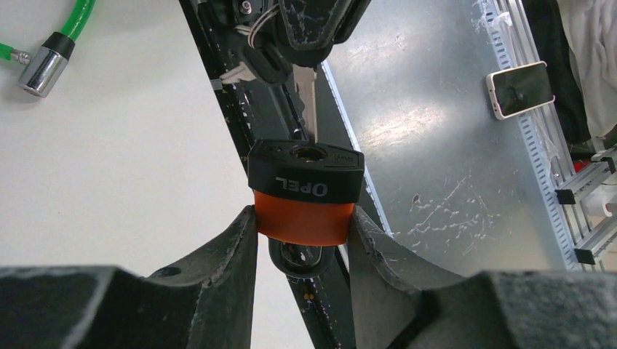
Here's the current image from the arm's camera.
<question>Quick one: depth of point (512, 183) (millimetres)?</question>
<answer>around 533 millimetres</answer>
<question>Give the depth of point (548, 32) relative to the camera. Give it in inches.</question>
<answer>around 28.1 inches</answer>
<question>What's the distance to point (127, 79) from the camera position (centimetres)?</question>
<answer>around 31.0 centimetres</answer>
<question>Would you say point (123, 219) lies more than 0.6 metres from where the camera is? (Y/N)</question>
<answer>N</answer>
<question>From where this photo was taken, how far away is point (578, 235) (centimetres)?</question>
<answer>around 60.5 centimetres</answer>
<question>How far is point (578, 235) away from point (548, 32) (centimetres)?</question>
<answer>around 46.0 centimetres</answer>
